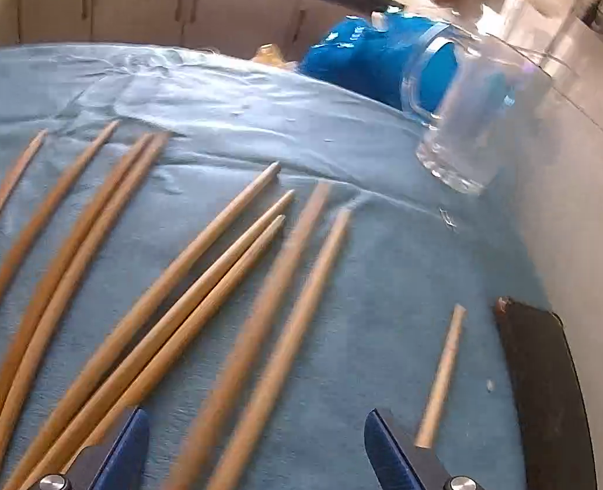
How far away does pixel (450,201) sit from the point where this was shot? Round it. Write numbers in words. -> thirty centimetres
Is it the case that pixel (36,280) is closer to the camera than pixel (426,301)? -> yes
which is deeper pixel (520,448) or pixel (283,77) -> pixel (283,77)
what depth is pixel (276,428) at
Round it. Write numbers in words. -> twelve centimetres
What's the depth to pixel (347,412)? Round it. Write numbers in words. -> fourteen centimetres
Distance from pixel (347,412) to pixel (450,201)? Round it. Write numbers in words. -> twenty-two centimetres
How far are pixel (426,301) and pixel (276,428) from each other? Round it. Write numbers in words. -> twelve centimetres
